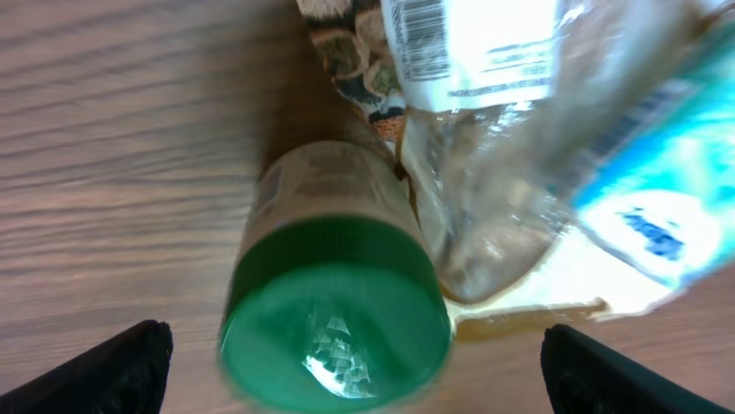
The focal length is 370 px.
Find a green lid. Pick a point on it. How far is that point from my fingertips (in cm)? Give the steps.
Where the fingertips would meet: pixel (363, 342), depth ≈ 9.5 cm
Green lid: pixel (335, 332), depth ≈ 9.5 cm
Ahead = object depth - fingertip depth = 9.5 - 9.5 = 0.0 cm
Right of the fingertips ≈ -0.7 cm
Down from the fingertips ≈ -0.2 cm
Distance = √(ahead² + right² + down²) = √(0.0² + (-0.7)² + (-0.2)²) = 0.7 cm
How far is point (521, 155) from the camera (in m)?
0.129
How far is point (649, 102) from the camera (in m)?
0.112
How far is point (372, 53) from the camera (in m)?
0.116
